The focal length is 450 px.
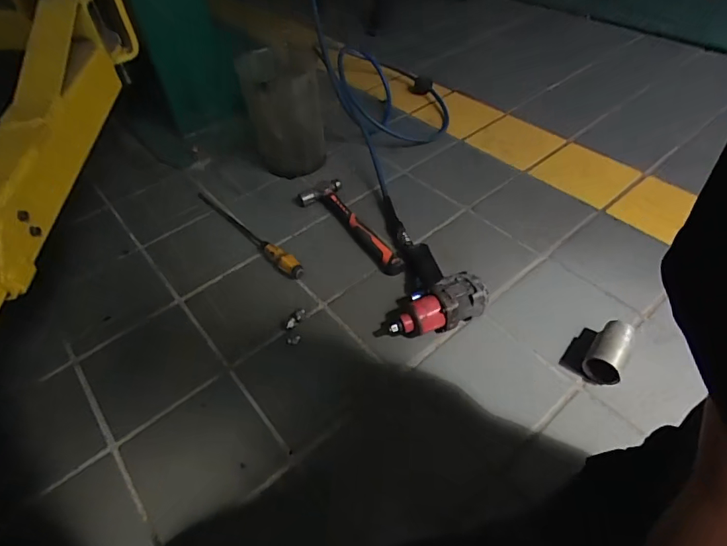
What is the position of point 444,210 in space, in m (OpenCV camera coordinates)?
(0.183, -0.142, 1.007)

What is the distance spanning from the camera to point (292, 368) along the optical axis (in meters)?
0.774

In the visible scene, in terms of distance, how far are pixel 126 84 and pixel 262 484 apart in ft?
3.398

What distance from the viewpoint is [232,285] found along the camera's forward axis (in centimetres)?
90.3

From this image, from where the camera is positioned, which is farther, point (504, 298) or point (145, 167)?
point (145, 167)

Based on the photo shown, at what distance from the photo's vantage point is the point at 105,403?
75.2 centimetres

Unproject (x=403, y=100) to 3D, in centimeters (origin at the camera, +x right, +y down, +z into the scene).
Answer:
(12.5, -53.5, 137.7)

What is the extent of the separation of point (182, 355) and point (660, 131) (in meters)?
1.380

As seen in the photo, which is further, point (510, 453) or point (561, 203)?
point (561, 203)

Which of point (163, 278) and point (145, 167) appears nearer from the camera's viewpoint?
point (163, 278)

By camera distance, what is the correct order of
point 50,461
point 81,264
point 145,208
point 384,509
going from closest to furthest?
point 384,509, point 50,461, point 81,264, point 145,208

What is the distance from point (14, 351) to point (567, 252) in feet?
3.444

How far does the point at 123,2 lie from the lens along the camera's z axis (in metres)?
1.001

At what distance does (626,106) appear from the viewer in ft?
4.147

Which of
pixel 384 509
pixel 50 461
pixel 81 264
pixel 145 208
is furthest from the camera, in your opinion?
pixel 145 208

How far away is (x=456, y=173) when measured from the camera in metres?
1.130

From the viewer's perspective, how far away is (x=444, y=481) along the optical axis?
0.639 meters

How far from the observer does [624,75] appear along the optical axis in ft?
4.442

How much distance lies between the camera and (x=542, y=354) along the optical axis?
76.4 centimetres

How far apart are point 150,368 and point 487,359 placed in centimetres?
58.8

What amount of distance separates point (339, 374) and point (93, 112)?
64.4 centimetres

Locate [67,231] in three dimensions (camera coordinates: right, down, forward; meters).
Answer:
(-0.658, -0.093, 0.996)

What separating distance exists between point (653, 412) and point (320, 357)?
532 mm
